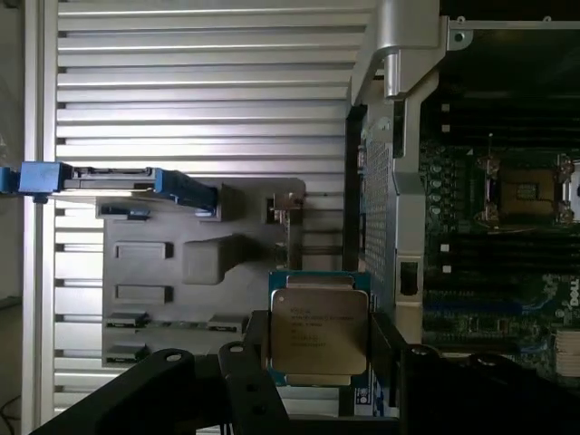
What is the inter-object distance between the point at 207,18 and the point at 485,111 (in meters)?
0.31

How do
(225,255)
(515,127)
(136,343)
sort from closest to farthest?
(225,255)
(515,127)
(136,343)

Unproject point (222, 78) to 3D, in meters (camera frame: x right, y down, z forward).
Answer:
(-0.073, -0.157, 0.390)

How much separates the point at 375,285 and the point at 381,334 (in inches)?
5.75

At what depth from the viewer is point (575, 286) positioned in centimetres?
35.4

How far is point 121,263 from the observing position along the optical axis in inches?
15.17

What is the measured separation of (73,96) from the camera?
0.40 meters

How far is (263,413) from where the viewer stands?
0.245 feet

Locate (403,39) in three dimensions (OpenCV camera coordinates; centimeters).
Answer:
(6.9, -10.9, 21.2)

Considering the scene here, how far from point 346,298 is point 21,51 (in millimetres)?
488

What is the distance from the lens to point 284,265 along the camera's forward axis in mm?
311

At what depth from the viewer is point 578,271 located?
0.35m

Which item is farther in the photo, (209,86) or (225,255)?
(209,86)

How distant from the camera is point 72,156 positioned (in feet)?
1.31

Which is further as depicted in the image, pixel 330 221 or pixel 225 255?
pixel 330 221

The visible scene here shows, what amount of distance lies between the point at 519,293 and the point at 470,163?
0.14 m

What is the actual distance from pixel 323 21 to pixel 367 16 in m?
0.05

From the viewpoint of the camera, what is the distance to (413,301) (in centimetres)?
21.2

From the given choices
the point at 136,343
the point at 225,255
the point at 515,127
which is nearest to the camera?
the point at 225,255

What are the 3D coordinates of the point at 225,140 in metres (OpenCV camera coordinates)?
(-0.070, -0.089, 0.390)

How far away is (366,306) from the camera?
14.2 centimetres

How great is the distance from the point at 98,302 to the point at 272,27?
359 mm

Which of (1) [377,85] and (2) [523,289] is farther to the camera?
(2) [523,289]
